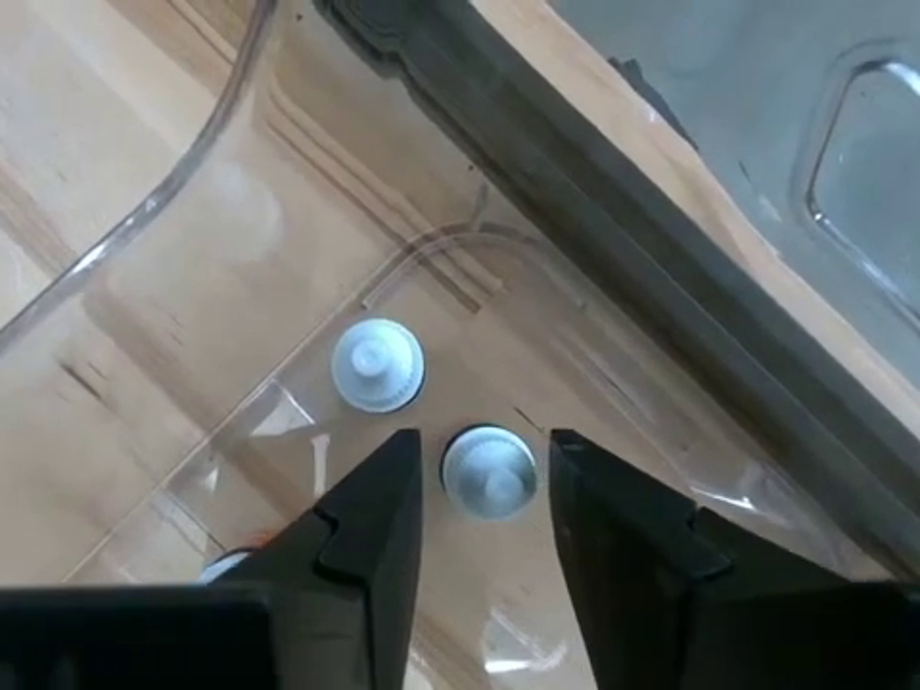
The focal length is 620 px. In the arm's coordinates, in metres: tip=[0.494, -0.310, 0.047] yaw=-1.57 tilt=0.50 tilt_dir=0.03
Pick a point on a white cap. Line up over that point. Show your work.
White cap: at (376, 355)
Spot straight below the gripper: (492, 451)
Error right in the picture ≈ -0.020 m
Error up in the picture ≈ 0.016 m
Picture right, in the arm's axes = (cos(yaw), sin(yaw)) = (cos(-1.57), sin(-1.57)) = (0.001, -1.000)
Picture up, in the arm's axes = (-sin(yaw), cos(yaw)) = (1.000, 0.001)
Move = error right * picture right + error up * picture up = -0.020 * (0.001, -1.000) + 0.016 * (1.000, 0.001) = (0.016, 0.020) m
New position = tip + move = (0.494, -0.310) + (0.016, 0.020) = (0.510, -0.290) m
Length of the move = sqrt(0.016^2 + 0.020^2) = 0.026 m
Lined up before moving (within 0.02 m)? 0.026 >= 0.02, so no
